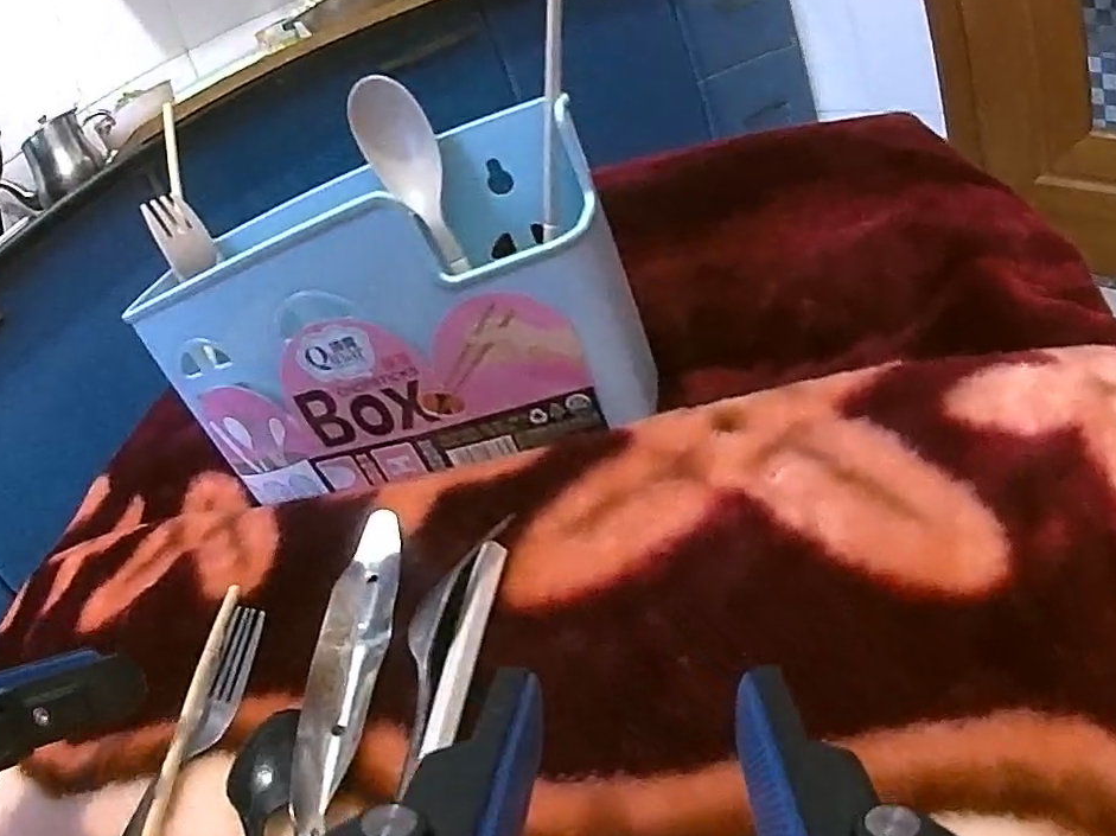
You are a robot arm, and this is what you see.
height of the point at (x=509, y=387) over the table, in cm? 2.1 cm
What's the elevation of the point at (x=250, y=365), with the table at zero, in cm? 6.1 cm
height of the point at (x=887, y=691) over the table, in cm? 0.0 cm
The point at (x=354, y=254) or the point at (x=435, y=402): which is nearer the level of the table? The point at (x=435, y=402)
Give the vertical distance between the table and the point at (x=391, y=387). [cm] 3.5 cm
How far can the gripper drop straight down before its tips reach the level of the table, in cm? 2.8 cm
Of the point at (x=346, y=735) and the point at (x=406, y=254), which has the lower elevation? The point at (x=346, y=735)
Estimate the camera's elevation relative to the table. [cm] 13.7 cm
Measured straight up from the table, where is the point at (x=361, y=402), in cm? 3.3 cm
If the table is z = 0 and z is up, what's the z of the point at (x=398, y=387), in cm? 3.4 cm
